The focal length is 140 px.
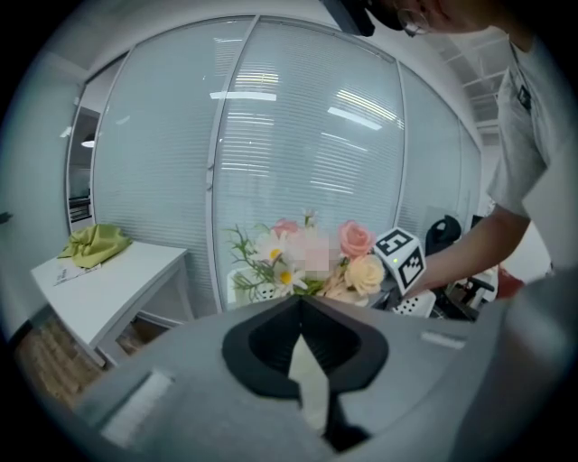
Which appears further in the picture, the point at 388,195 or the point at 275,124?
the point at 388,195

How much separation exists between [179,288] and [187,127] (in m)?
0.863

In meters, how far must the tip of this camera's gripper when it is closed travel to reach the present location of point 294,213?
0.602

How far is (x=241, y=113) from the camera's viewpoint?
518 mm

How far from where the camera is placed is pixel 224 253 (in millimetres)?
687

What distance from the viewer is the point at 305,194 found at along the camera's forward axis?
68.0cm

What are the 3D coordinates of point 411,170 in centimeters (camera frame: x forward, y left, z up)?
(73.0, -82.7, 40.8)

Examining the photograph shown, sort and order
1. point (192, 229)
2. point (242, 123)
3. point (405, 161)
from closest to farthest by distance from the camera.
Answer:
point (242, 123), point (192, 229), point (405, 161)

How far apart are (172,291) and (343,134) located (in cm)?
133.9

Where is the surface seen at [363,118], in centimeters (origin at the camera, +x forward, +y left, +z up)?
(60.6, -40.7, 64.2)

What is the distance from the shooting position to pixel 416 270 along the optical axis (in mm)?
160

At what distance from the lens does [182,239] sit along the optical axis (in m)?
0.613

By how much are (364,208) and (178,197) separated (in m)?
1.019

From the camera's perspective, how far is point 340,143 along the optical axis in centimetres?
63.4

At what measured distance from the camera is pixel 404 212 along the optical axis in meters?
0.805

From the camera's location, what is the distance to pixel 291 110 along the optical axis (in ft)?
1.815

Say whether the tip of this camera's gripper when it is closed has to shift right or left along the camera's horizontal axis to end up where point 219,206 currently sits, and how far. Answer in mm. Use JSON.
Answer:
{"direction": "left", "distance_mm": 370}

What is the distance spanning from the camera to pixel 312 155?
63.2 cm

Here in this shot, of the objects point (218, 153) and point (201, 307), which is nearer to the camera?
point (218, 153)

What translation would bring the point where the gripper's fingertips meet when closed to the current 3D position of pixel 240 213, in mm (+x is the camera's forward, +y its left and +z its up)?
(542, 269, 133)

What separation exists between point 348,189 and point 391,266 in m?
0.640

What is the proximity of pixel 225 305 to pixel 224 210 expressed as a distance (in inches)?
23.79

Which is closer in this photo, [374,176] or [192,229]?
[192,229]

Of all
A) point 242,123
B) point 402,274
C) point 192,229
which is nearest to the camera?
point 402,274

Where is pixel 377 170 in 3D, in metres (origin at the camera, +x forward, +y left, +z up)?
(0.699, -0.500, 0.353)

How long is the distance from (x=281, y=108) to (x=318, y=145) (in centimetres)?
26.7

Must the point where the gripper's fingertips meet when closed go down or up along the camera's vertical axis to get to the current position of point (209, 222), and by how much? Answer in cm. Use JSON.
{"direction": "up", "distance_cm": 8.7}
